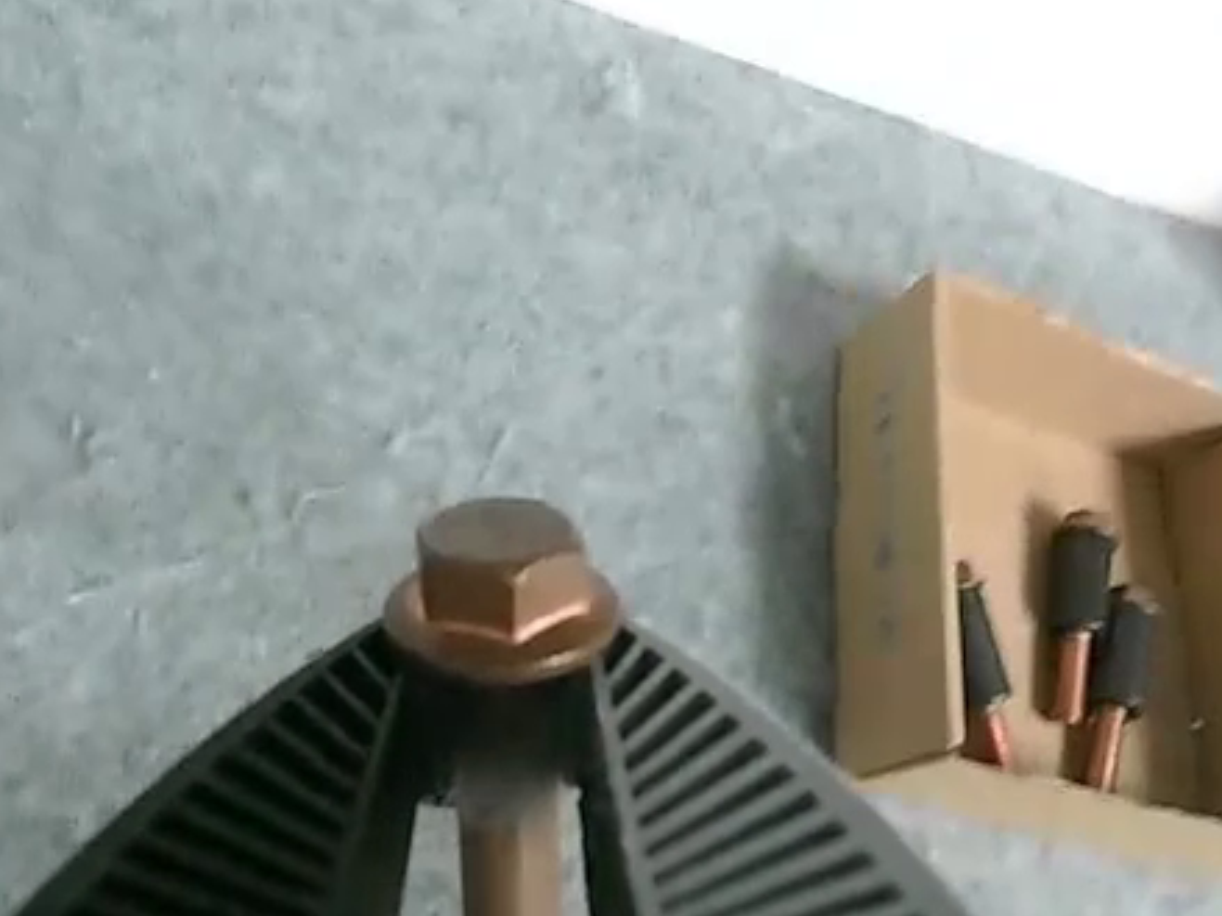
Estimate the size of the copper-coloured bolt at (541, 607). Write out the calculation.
Actual span ≈ 1.9 cm
Edge pixels: (418, 556), (611, 637)
Span in pixels = sqrt((611 - 418)^2 + (637 - 556)^2) = 209 px
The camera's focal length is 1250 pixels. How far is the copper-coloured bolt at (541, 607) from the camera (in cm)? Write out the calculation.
Depth = focal length * actual span / span in pixels = 1250 * 1.9 / 209 = 11.4 cm
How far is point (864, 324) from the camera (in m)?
0.420
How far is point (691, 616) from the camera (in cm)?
36.3
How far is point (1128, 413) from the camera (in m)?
0.446
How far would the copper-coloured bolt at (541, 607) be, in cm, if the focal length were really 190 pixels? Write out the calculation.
Depth = focal length * actual span / span in pixels = 190 * 1.9 / 209 = 1.7 cm
